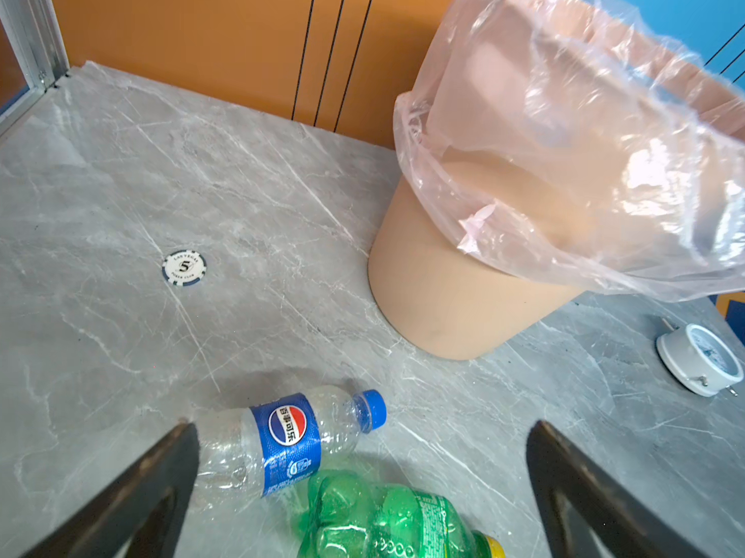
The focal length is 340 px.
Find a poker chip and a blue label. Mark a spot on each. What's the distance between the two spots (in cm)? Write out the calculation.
Poker chip: pixel (184, 264), depth: about 34.7 cm
Blue label: pixel (286, 417), depth: about 24.5 cm
Difference in the image plane: about 15.9 cm
Depth difference = 34.7 - 24.5 = 10.2 cm
Straight-line distance = sqrt(difference in the image plane^2 + depth difference^2) = sqrt(15.9^2 + 10.2^2) = 18.9 cm
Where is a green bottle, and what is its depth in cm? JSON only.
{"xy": [367, 521], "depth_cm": 21.5}
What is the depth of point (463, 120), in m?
0.212
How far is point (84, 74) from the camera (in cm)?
46.7
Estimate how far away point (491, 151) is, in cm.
20.0
